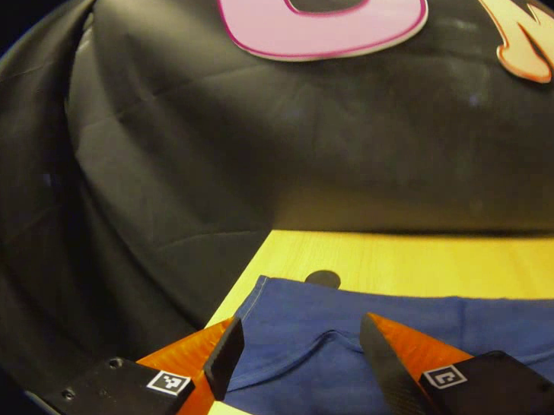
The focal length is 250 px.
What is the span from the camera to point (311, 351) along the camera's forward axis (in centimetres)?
30.5

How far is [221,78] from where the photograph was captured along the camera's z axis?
1.452 feet

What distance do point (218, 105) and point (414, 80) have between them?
40.4cm

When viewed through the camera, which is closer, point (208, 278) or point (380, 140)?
point (380, 140)

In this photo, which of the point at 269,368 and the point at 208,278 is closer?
the point at 269,368

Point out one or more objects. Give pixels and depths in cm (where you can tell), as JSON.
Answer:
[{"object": "jeans", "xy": [444, 323]}, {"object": "cuffs", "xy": [269, 315], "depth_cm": 40.2}]

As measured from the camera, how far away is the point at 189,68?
43.8 centimetres

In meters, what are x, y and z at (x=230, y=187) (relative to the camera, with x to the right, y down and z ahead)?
(-0.119, -0.059, 0.618)

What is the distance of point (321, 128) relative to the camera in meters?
0.461

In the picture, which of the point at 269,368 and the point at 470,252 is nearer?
the point at 269,368

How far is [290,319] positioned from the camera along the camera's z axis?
0.386 metres

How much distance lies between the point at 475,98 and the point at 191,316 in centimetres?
113.5

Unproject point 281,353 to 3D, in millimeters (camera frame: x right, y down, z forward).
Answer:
(3, 257, 317)

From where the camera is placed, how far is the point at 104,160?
64.3 cm

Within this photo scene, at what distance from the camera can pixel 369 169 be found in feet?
1.578

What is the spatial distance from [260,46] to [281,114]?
0.169 m

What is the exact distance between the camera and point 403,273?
0.433m

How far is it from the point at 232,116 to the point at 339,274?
17.72 inches
